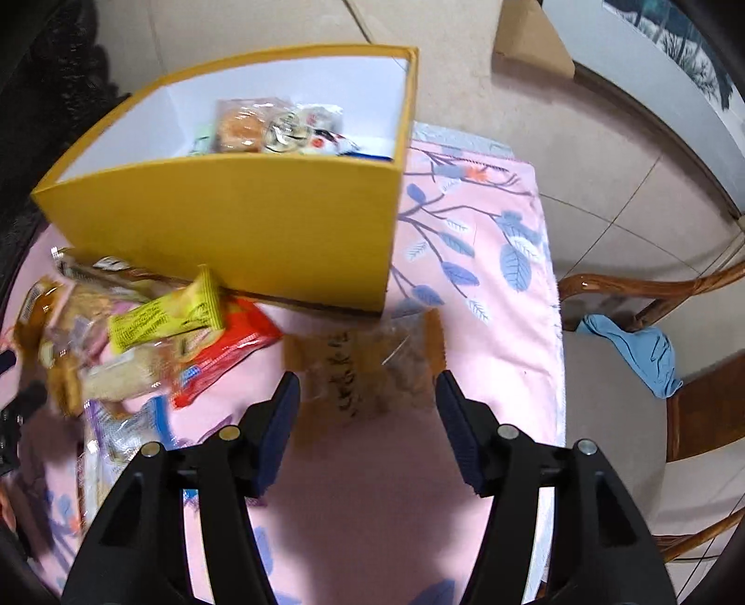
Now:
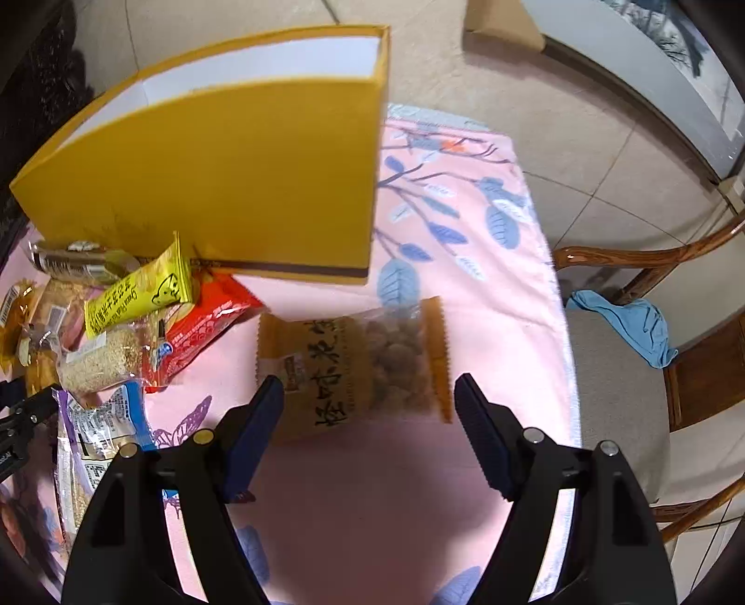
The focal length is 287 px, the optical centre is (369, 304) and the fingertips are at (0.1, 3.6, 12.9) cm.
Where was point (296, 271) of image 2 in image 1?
[316, 308]
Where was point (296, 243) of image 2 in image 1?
[318, 289]
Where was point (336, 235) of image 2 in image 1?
[353, 287]
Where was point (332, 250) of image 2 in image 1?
[349, 296]
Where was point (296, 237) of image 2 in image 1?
[317, 284]
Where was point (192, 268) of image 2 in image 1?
[220, 297]
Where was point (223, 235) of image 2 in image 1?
[249, 272]
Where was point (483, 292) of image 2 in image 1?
[489, 336]
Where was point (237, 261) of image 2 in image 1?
[262, 294]
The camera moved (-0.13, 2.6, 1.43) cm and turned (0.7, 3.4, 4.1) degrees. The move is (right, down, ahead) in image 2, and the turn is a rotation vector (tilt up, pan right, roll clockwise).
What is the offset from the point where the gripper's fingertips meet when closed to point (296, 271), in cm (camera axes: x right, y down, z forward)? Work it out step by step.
In image 1: (316, 308)
Lens distortion: small
With the camera's turn undone = (316, 308) rotated by (-0.7, -3.4, -4.1) degrees = (299, 316)
Shift in y = 316 - 271 = 45 px
Pixels from centre = 316 - 304 = 12 px
Depth = (focal length × move down - pixels from centre × move ahead) / shift = (287 × 2.6 - 12 × 1.43) / 45 = (746.2 - 17.16) / 45 = 729.04 / 45 = 16.2 cm
Right of the camera ≈ -4.3 cm
Down from the camera ≈ -2.0 cm
Offset = (right, down, depth) - fingertips = (-4.3, -2.0, 16.2) - (0.1, 3.6, 12.9) = (-4.4, -5.6, 3.3) cm
Between the fingers? no
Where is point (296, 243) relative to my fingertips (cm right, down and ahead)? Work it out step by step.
In image 1: (318, 289)
Lens distortion: small
With the camera's turn undone = (318, 289) rotated by (-0.7, -3.4, -4.1) degrees = (299, 297)
Shift in y = 297 - 243 = 54 px
Pixels from centre = 297 - 304 = -7 px
Depth = (focal length × move down - pixels from centre × move ahead) / shift = (287 × 2.6 - (-7) × 1.43) / 54 = (746.2 - (-10.01)) / 54 = 756.21 / 54 = 14.0 cm
Right of the camera ≈ -3.7 cm
Down from the camera ≈ -3.1 cm
Offset = (right, down, depth) - fingertips = (-3.7, -3.1, 14.0) - (0.1, 3.6, 12.9) = (-3.8, -6.7, 1.1) cm
Between the fingers? no
